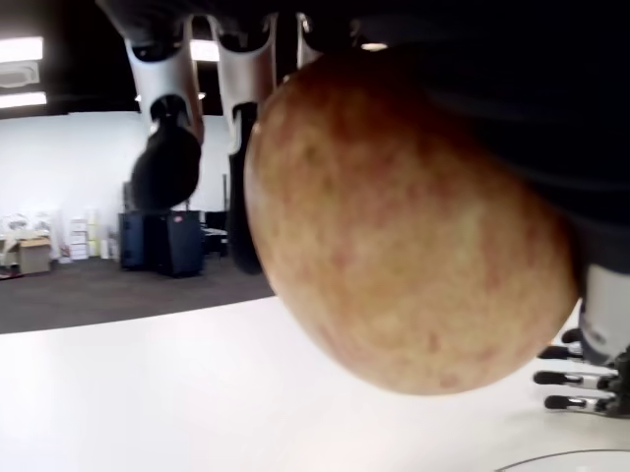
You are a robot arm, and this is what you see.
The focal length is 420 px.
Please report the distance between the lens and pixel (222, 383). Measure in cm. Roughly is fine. about 37 centimetres
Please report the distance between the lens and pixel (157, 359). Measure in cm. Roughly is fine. about 42 centimetres
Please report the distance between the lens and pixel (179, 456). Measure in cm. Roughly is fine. about 24 centimetres
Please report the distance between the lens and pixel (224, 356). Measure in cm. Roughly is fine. about 44 centimetres
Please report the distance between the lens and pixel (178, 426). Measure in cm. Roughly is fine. about 28 centimetres
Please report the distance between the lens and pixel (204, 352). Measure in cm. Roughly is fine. about 45 centimetres
